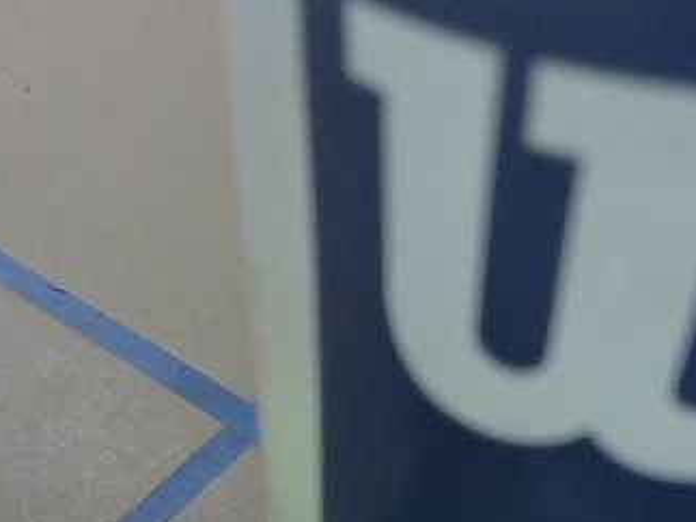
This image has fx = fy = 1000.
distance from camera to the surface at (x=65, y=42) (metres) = 0.43
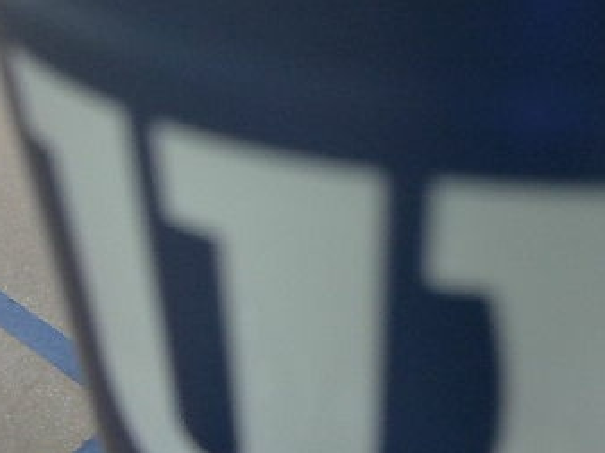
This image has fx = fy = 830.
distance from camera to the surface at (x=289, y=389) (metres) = 0.14
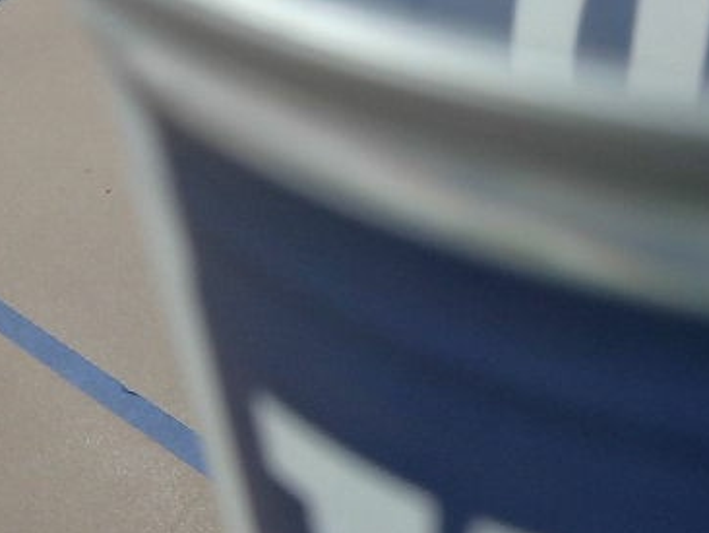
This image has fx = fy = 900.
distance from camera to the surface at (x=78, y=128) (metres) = 0.44
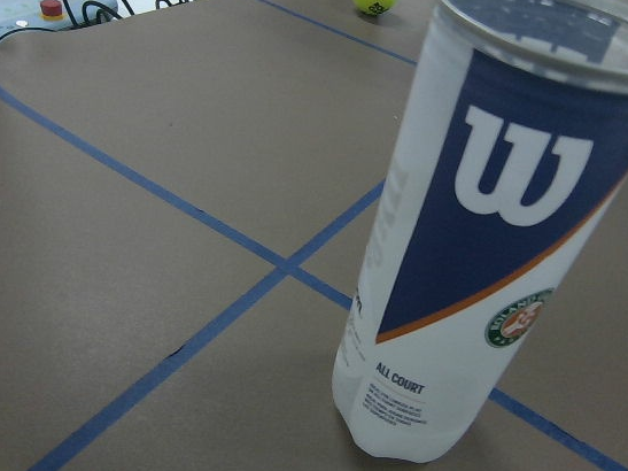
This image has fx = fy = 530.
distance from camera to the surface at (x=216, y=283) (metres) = 0.34
